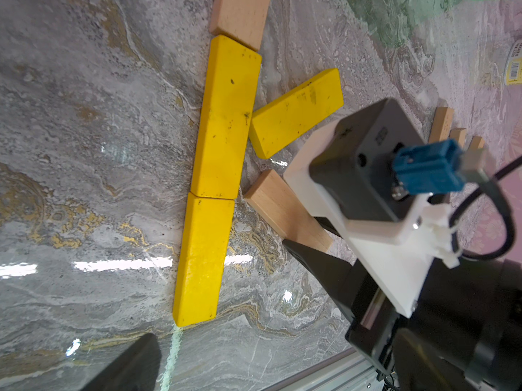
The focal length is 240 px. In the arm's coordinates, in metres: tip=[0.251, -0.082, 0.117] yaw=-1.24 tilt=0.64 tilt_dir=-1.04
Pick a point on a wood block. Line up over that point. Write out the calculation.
Wood block: pixel (239, 14)
Spot straight below the gripper: (196, 244)
Offset right in the picture ≈ 0.039 m
Offset up in the picture ≈ 0.129 m
Picture right, in the arm's axes = (cos(yaw), sin(yaw)) = (cos(-1.24), sin(-1.24)) = (0.325, -0.946)
Picture up, in the arm's axes = (-sin(yaw), cos(yaw)) = (0.946, 0.325)
Move = offset right × picture right + offset up × picture up = 0.039 × (0.325, -0.946) + 0.129 × (0.946, 0.325) = (0.135, 0.005) m
New position = tip + move = (0.251, -0.082) + (0.135, 0.005) = (0.386, -0.077) m
Length of the move = √(0.135² + 0.005²) = 0.135 m
Lined up before moving (within 0.02 m)? 0.135 ≥ 0.02, so no
